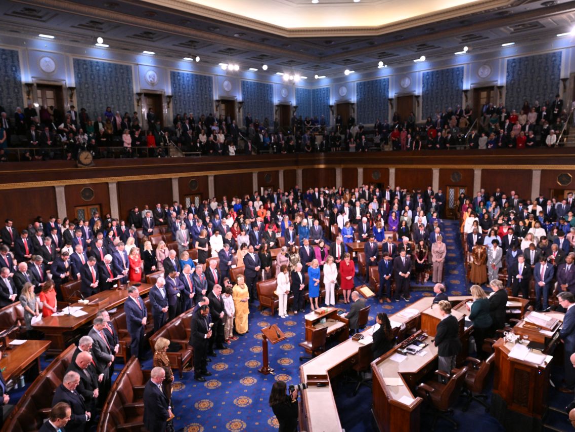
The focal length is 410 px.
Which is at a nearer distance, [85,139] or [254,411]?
[254,411]

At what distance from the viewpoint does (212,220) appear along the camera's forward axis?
51.0 ft

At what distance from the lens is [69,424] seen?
16.4ft

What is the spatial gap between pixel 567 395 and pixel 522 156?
1310 cm

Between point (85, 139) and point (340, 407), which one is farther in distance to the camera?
point (85, 139)

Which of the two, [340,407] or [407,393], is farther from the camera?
[340,407]

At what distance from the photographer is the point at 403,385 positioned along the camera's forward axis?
19.9 ft

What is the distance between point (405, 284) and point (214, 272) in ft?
17.5

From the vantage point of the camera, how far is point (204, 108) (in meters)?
23.5

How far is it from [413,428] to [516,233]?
9.44 meters

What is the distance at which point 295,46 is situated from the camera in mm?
21794

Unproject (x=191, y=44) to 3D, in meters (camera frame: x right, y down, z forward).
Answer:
(-4.76, -8.53, 20.54)

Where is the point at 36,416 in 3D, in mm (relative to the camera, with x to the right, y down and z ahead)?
(-3145, 2511, 5136)

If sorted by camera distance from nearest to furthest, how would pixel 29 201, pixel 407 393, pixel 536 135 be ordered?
pixel 407 393 → pixel 29 201 → pixel 536 135

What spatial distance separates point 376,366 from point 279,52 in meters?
19.3

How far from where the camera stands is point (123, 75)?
20.2 meters

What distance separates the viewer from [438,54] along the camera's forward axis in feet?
76.4

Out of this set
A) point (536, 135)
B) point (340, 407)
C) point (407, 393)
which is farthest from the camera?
point (536, 135)

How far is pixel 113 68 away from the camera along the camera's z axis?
19765 millimetres

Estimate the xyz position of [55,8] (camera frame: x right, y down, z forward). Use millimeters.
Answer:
(-7927, -7076, 14031)

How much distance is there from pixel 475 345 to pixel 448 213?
14.1m

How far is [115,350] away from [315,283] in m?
5.20

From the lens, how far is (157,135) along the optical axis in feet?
62.8
